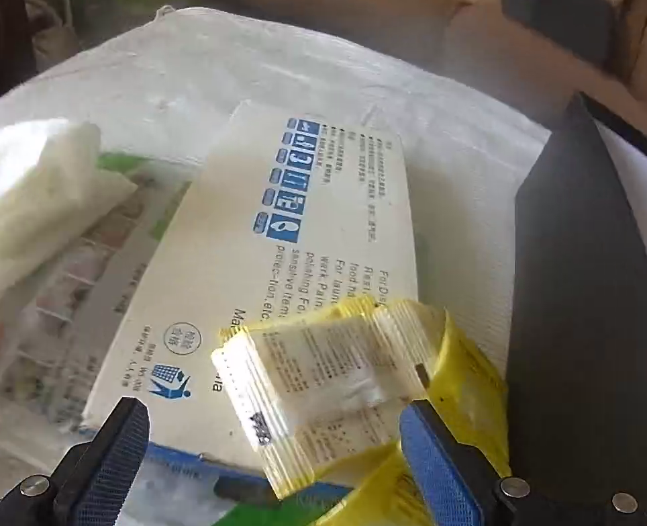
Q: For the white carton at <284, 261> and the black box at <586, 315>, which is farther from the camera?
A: white carton
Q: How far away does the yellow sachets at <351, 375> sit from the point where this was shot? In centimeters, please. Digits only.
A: 14.6
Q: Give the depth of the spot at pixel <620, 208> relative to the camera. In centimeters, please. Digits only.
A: 15.6
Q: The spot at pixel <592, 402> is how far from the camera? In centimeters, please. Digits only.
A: 12.4
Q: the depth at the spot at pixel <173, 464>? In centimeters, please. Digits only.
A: 14.7
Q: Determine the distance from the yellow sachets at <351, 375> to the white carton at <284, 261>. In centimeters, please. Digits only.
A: 7.2
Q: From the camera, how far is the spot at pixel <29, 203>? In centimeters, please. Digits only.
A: 16.1
